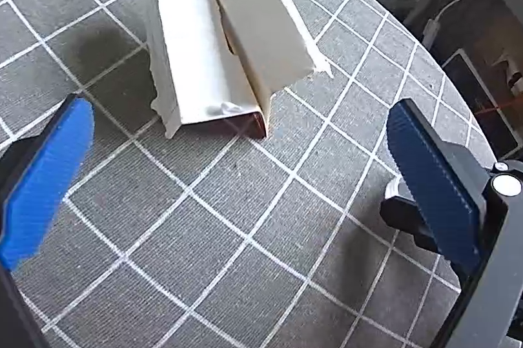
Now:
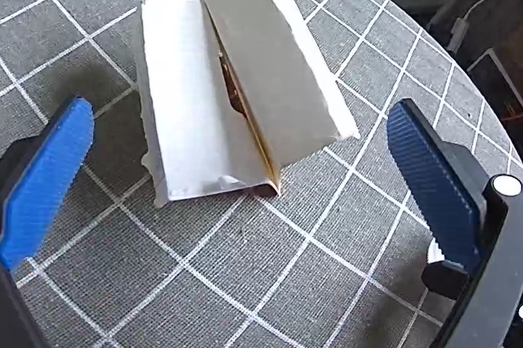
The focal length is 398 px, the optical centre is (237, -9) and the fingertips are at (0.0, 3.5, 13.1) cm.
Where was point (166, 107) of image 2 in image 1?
[177, 51]
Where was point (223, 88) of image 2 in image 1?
[222, 38]
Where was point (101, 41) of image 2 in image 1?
[114, 9]
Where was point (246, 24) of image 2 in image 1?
out of view
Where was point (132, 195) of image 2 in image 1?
[144, 133]
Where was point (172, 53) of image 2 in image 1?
[181, 10]
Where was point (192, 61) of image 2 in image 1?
[198, 16]
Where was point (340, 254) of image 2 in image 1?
[320, 191]
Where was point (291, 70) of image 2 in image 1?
[277, 21]
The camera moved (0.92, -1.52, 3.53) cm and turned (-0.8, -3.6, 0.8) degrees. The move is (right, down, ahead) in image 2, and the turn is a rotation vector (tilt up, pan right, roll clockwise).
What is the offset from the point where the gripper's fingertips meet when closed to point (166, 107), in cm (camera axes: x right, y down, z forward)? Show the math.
In image 1: (177, 51)
Lens distortion: small
Corrected for the turn = (177, 51) rotated by (0.8, 3.6, -0.8) degrees = (203, 46)
Shift in y = 46 - 107 = -61 px
Pixels from centre = 46 - (-9) = 55 px
Depth = (focal length * move down - pixels from centre * move ahead) / shift = (398 * (-1.52) - 55 * 3.53) / (-61) = (-604.96 - 194.15) / (-61) = -799.11 / (-61) = 13.1 cm
Right of the camera: about -2.4 cm
Down from the camera: about 4.0 cm
Offset = (right, down, depth) - fingertips = (-2.4, 4.0, 13.1) - (0.0, 3.5, 13.1) = (-2.4, 0.5, 0.0) cm
Between the fingers? maybe
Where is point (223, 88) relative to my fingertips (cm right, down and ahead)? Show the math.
In image 1: (222, 38)
Lens distortion: small
Corrected for the turn = (222, 38) rotated by (0.8, 3.6, -0.8) degrees = (248, 32)
Shift in y = 32 - 88 = -56 px
Pixels from centre = 32 - (-9) = 41 px
Depth = (focal length * move down - pixels from centre * move ahead) / shift = (398 * (-1.52) - 41 * 3.53) / (-56) = (-604.96 - 144.73) / (-56) = -749.69 / (-56) = 13.4 cm
Right of the camera = (x - centre x) * depth / focal length = (223 - 237) * 13.4 / 398 = -0.5 cm
Down from the camera = (y - centre y) * depth / focal length = (88 - (-9)) * 13.4 / 398 = 3.3 cm
Offset = (right, down, depth) - fingertips = (-0.5, 3.3, 13.4) - (0.0, 3.5, 13.1) = (-0.5, -0.2, 0.3) cm
Between the fingers? yes
